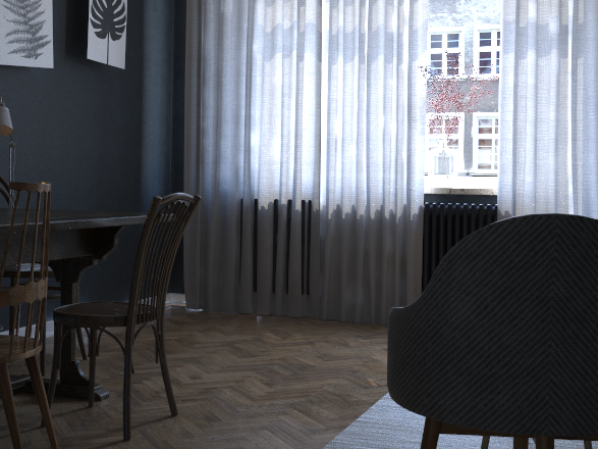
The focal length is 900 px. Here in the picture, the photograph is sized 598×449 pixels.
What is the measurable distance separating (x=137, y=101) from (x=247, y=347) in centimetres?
191

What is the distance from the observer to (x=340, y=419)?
10.9 ft

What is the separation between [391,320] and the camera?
213 centimetres

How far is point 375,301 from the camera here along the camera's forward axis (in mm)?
5516

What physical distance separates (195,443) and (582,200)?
2939mm

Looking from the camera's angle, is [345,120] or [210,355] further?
[345,120]

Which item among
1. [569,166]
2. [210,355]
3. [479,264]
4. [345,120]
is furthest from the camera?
[345,120]

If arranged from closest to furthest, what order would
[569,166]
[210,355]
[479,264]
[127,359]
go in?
[479,264] < [127,359] < [210,355] < [569,166]

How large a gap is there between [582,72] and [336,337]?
2.01m

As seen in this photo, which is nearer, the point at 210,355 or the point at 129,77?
the point at 210,355

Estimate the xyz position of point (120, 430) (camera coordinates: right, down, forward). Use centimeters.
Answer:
(-61, 70, 313)

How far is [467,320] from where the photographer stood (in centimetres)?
190

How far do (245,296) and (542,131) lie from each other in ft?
6.93

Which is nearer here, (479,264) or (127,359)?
(479,264)

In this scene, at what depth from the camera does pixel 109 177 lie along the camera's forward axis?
546 cm

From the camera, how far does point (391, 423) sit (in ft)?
10.7

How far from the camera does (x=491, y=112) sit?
5.64m

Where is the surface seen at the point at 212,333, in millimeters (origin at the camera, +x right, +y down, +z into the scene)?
(-487, 608, 5105)

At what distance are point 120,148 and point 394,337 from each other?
3.77m

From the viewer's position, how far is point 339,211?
5603 millimetres

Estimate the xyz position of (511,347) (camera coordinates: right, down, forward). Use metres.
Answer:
(0.43, 0.25, 1.86)

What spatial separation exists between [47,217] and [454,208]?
128 inches

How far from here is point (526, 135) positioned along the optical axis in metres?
5.19
